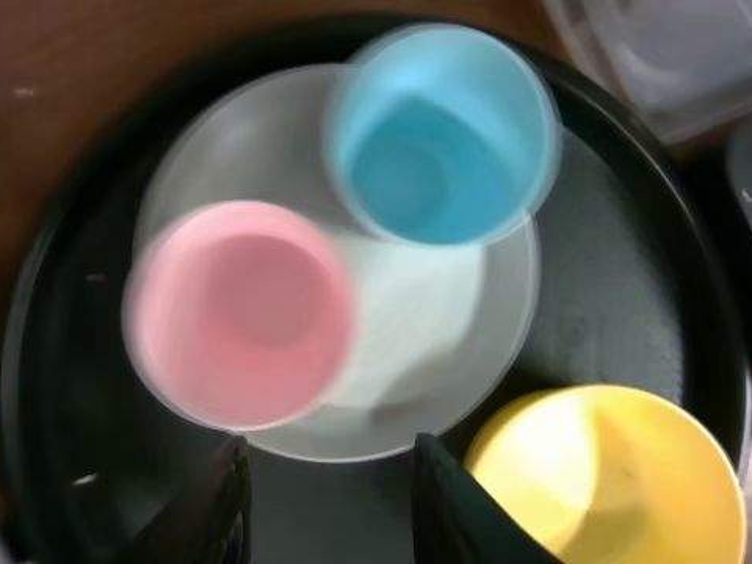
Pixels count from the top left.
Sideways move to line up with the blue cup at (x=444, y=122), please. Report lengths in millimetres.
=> Approximately 48 millimetres right.
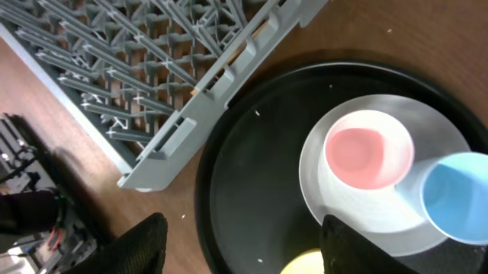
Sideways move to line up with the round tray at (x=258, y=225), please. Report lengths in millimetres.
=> Approximately 21 millimetres right.
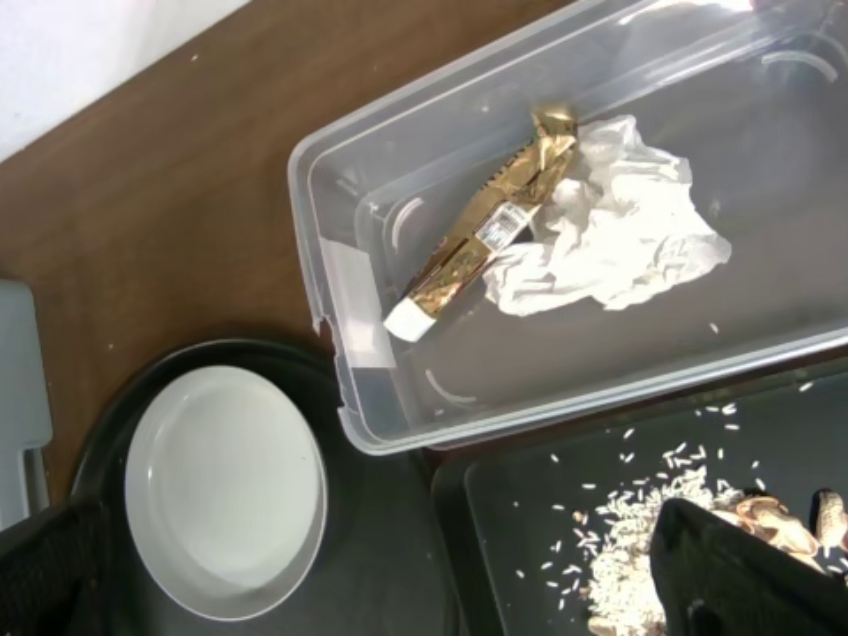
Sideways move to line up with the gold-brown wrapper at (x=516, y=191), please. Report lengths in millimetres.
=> Approximately 84 millimetres right.
